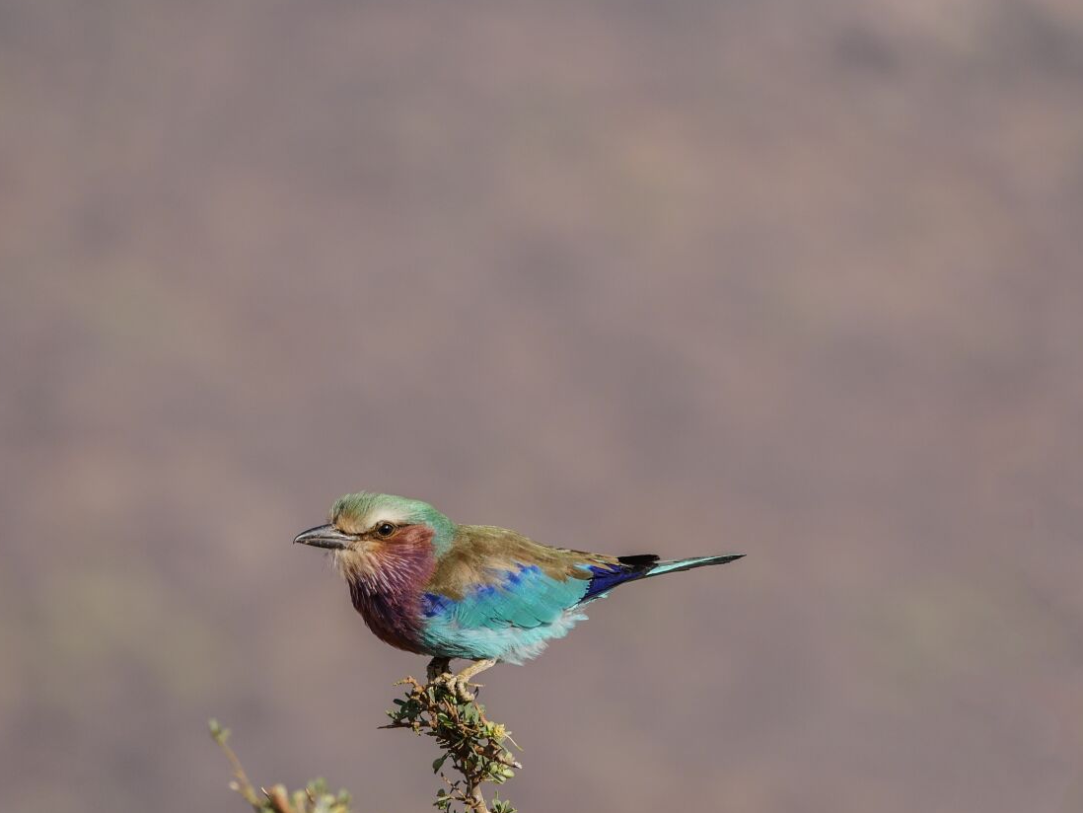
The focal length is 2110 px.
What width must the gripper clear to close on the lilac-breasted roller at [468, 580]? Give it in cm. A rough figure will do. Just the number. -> 10
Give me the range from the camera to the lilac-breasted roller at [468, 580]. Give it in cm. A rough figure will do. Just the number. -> 138
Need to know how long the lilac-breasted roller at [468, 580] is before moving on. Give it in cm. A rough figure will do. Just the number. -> 29
